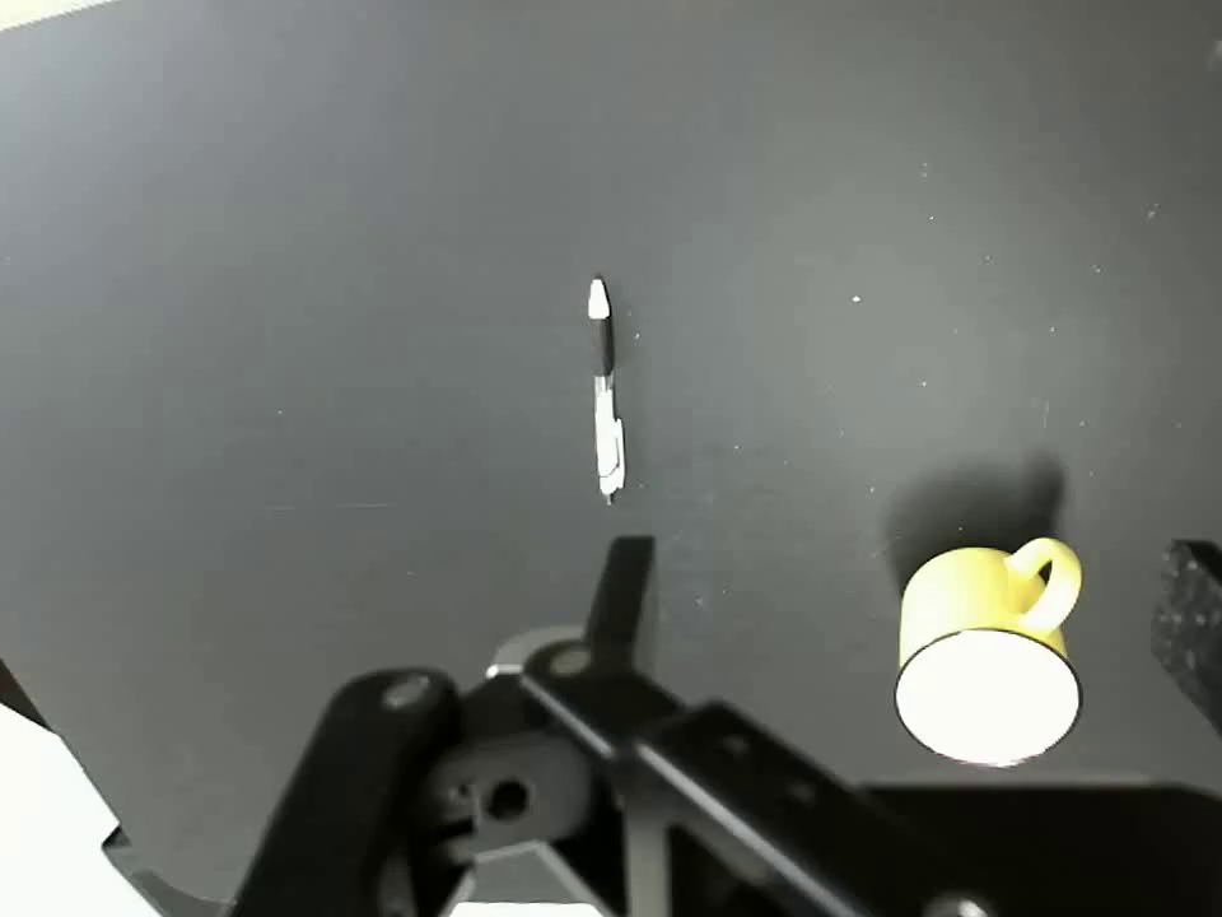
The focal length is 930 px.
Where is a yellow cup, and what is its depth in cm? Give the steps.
Location: (955, 599)
Endpoints: (987, 766), (989, 548)
Span in the image = sqrt((989 - 987)**2 + (766 - 548)**2) = 218 px
True span ~ 11.8 cm
Depth = focal length * true span / span in the image = 930 * 11.8 / 218 = 50.3 cm
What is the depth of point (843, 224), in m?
0.47
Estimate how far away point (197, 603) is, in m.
0.66
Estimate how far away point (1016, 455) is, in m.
0.51
